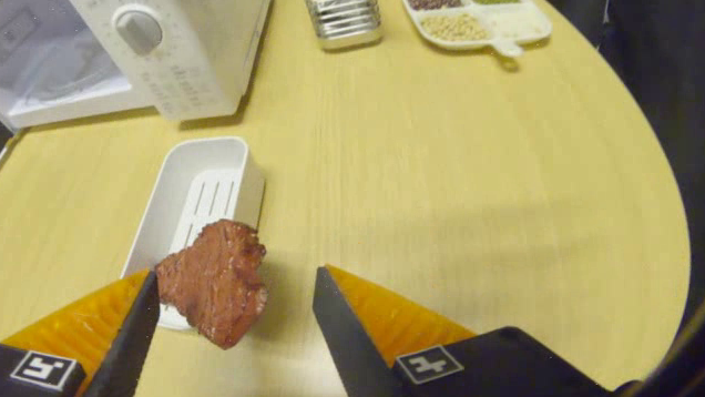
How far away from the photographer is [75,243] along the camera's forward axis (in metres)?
0.252

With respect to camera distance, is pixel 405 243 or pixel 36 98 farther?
pixel 36 98

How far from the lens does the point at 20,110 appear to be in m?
0.312

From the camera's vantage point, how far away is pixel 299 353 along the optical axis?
20.9 cm

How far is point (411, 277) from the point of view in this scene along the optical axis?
232 millimetres

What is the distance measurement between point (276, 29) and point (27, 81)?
0.374 meters

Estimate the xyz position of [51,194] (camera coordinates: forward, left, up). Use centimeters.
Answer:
(28.6, 32.2, -1.0)

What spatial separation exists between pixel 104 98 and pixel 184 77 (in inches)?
5.99

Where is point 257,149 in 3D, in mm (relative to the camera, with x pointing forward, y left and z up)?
(308, 85, 50)

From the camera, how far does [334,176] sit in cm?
28.4

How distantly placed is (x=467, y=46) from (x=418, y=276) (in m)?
0.265

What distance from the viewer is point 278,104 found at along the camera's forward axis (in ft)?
1.115

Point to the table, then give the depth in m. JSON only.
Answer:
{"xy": [449, 172], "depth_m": 0.274}

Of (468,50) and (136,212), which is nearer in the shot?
(136,212)

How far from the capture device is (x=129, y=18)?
19.4cm

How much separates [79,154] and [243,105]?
213 millimetres

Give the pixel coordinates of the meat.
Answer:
[214,280]

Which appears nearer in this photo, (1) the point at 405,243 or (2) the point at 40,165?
(1) the point at 405,243

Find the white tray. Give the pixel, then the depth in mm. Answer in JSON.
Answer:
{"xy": [200, 195], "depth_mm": 261}

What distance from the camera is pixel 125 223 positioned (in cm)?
26.6
